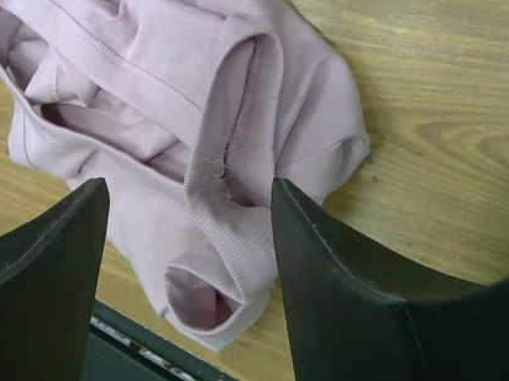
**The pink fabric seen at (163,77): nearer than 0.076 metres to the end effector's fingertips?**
No

